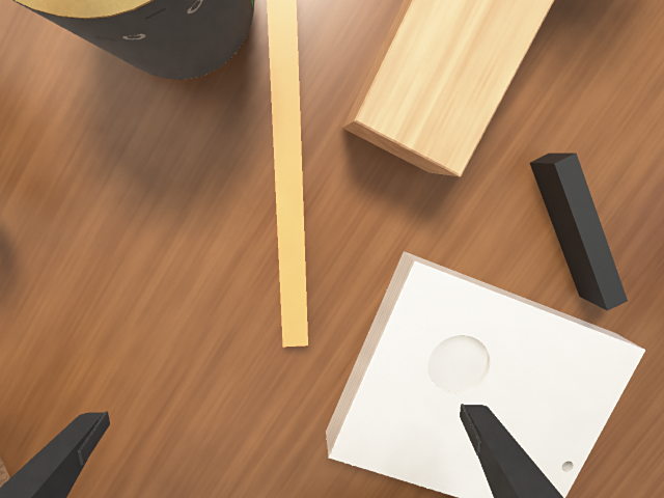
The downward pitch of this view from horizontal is 78 deg.
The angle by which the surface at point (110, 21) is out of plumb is 1 deg.
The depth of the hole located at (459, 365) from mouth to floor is 0.4 cm.
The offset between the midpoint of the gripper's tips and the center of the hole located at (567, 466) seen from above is 18.2 cm.
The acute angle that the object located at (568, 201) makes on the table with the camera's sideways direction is 64 deg.
